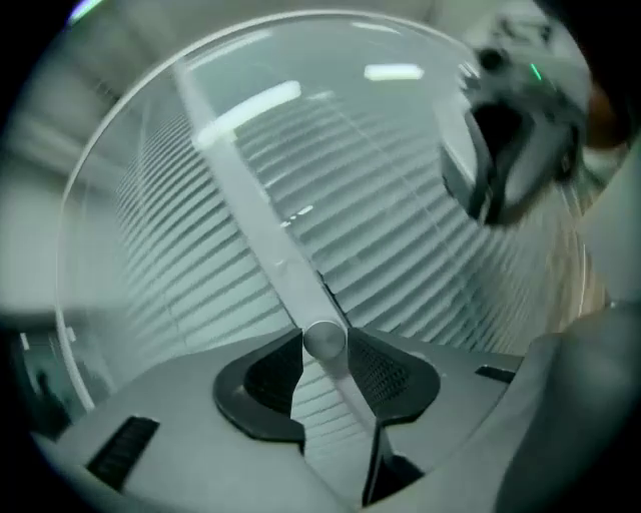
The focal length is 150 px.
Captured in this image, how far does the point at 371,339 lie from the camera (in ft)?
0.253

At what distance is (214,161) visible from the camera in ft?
0.409

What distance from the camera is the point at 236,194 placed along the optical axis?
122mm

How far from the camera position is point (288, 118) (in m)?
0.163

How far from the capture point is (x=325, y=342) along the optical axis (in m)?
0.097

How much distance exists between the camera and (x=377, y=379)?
7.0 cm

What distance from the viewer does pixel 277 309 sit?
0.454 feet
